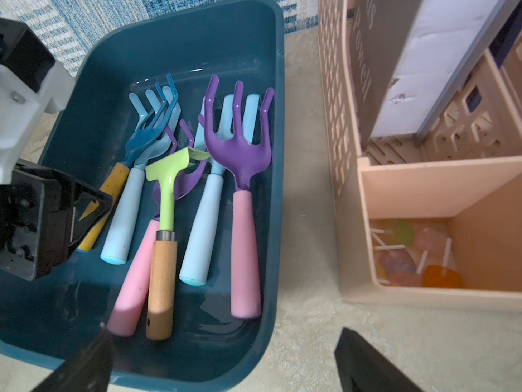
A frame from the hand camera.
From the tips of the fingers, how far forward along the approach axis is the storage box at <183, 390> (mm)? Reply in plain English.
=> 20 mm ahead.
on the wrist cam picture how far up or down is the storage box at <183, 390> from where the fingers aim
[mm] Reply in plain English.
=> Target offset 61 mm down.
Looking at this frame, how far are the fingertips from the dark blue hand rake at <117, 178> (mm)? Reply in plain English.
=> It measures 245 mm.
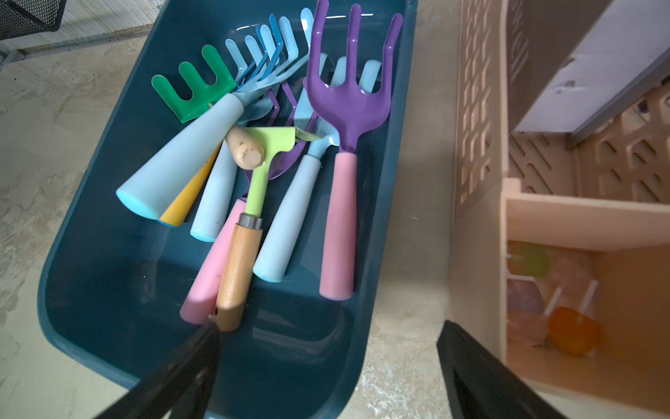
From the tips of the fingers, how far forward along the approach axis is the purple hand fork at <349, 94> (mm)? Reply in plain English.
=> 158 mm ahead.
on the wrist cam picture how far up or down is the purple hand fork at <349, 94> from where the fingers aim
[mm] Reply in plain English.
=> Target offset 79 mm up.
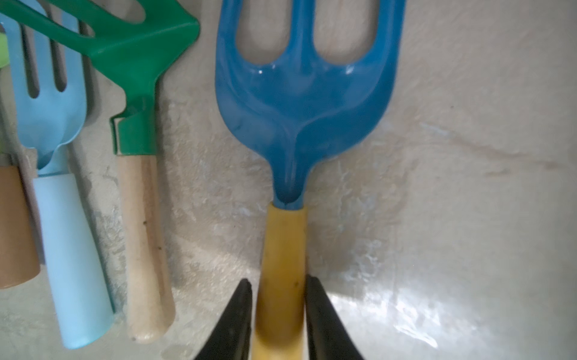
From the tips of the fingers, how far forward along the approach axis is the hand rake at <288, 193> (mm)? Reply in plain English.
=> 8 mm ahead.
on the wrist cam picture how far up or down is the green rake at <134, 78> from where the fingers aim
[mm] Reply in plain English.
=> Target offset 83 mm up.
